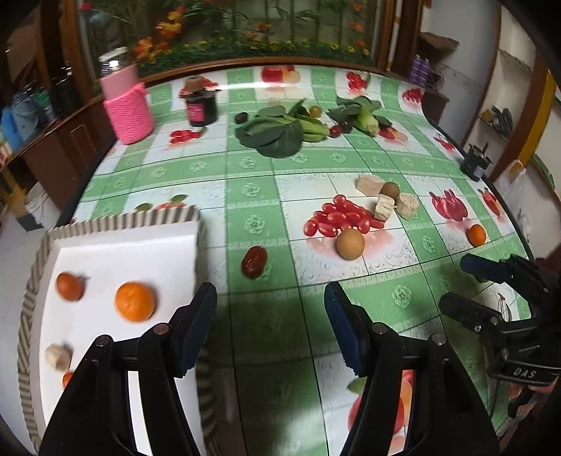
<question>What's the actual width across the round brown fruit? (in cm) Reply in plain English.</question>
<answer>I'd estimate 2.7 centimetres.</answer>
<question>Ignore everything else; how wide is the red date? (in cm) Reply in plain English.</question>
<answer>Around 2.0 centimetres across.</answer>
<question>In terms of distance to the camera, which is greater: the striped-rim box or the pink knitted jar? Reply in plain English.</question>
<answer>It's the pink knitted jar.</answer>
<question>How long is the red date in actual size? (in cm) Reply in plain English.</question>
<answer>Roughly 2.9 centimetres at its longest.</answer>
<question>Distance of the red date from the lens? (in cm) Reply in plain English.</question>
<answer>It's roughly 17.6 centimetres from the lens.</answer>
